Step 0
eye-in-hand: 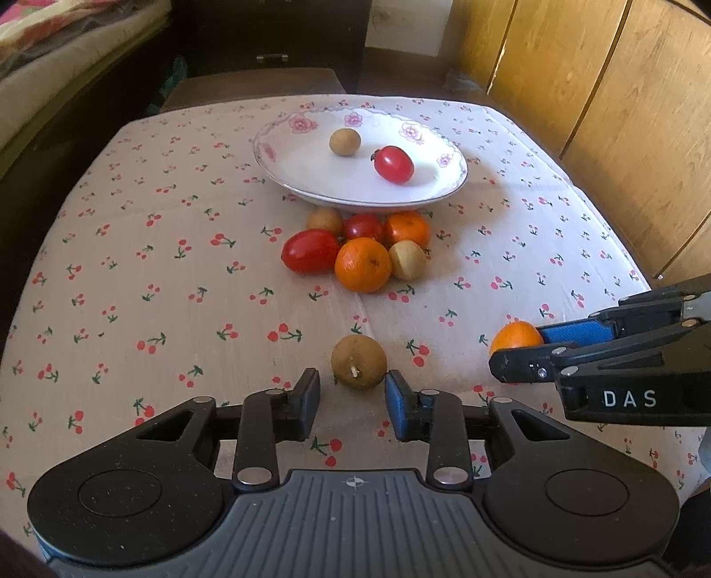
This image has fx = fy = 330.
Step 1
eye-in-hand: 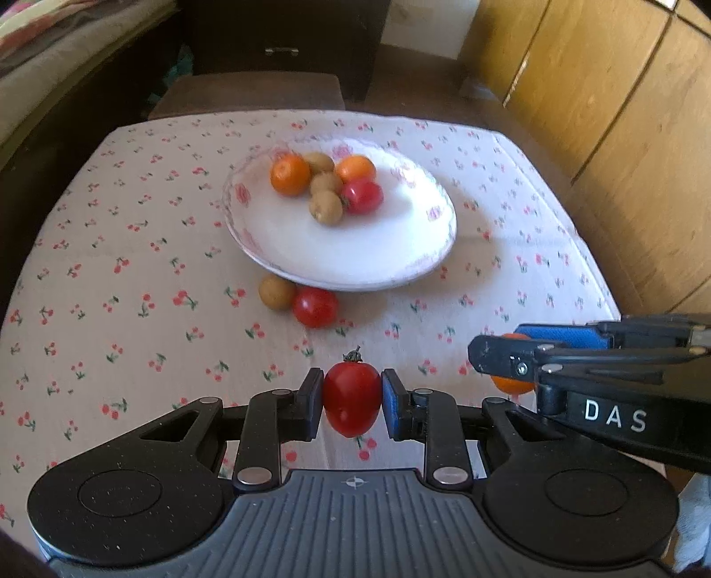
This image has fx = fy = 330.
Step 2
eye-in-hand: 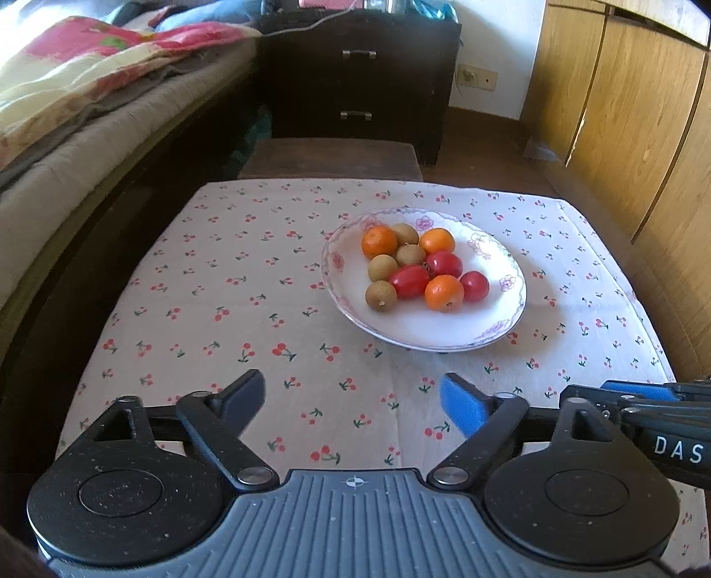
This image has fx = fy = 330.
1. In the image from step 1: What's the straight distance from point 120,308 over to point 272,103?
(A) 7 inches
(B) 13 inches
(B) 13 inches
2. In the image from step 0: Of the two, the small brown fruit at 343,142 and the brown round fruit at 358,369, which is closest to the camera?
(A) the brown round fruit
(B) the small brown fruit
(A) the brown round fruit
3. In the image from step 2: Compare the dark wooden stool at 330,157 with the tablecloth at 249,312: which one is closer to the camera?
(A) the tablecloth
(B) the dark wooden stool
(A) the tablecloth
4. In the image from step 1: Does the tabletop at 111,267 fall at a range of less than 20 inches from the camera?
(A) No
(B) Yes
(B) Yes
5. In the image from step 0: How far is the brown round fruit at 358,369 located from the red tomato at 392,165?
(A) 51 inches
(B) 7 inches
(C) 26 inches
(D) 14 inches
(B) 7 inches
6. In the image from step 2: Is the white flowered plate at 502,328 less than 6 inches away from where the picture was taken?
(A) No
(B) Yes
(A) No
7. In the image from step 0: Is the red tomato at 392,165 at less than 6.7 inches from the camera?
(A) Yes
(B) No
(B) No
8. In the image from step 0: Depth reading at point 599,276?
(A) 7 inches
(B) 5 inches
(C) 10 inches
(C) 10 inches
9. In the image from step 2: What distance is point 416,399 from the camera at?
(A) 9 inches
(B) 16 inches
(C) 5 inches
(A) 9 inches
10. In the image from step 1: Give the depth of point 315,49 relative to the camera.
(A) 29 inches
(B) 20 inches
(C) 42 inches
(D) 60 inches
(A) 29 inches
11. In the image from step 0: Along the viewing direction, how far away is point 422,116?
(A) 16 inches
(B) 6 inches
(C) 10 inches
(A) 16 inches
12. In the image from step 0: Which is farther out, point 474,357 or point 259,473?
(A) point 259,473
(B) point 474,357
(B) point 474,357
